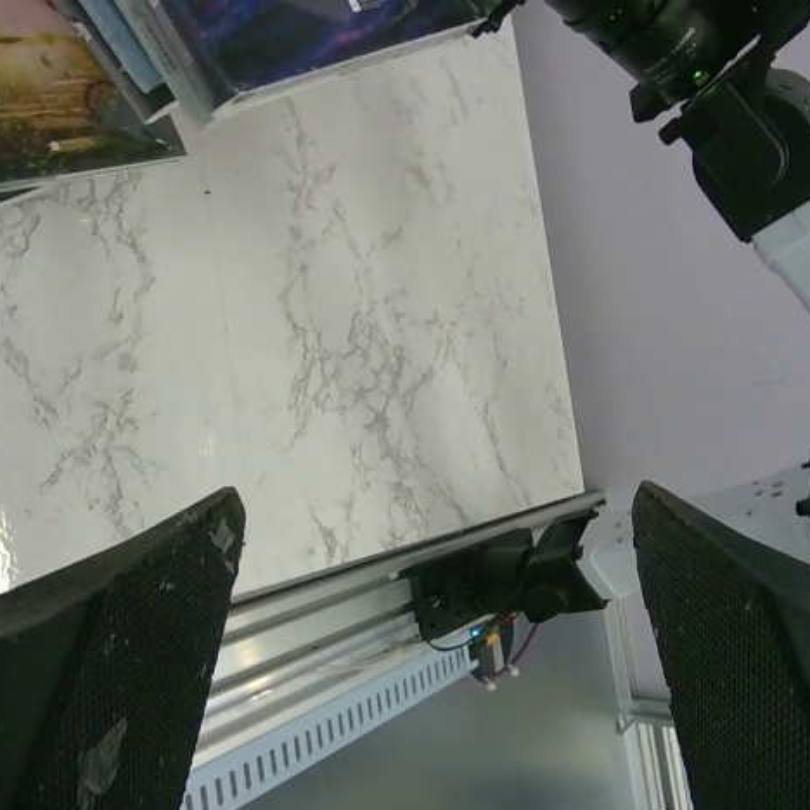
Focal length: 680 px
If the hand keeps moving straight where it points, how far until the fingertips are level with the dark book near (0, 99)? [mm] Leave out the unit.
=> 267
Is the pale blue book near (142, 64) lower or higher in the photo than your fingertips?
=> higher
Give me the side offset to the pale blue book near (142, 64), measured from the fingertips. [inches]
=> left by 4.0
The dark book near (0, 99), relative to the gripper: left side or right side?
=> left
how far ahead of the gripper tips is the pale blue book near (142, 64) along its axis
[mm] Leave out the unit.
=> 159
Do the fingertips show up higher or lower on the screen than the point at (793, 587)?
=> higher
